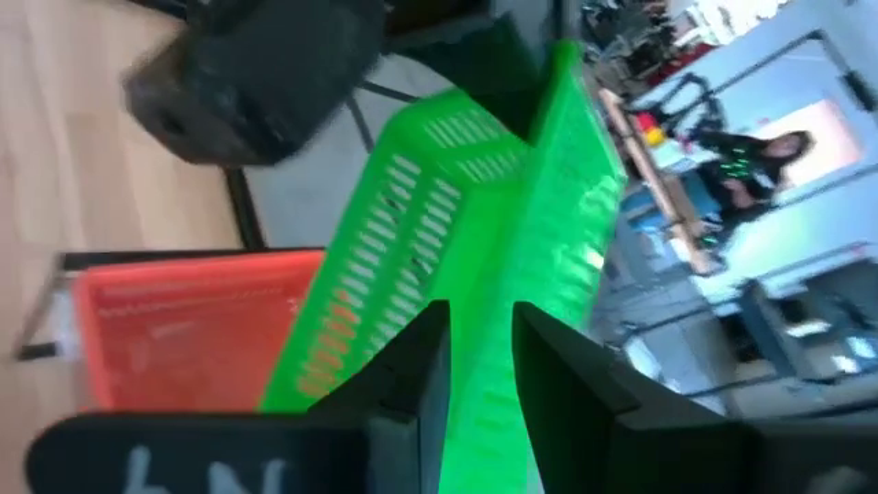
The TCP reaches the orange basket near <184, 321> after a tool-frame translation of 6.9 in left, 3.6 in down and 6.1 in forward.
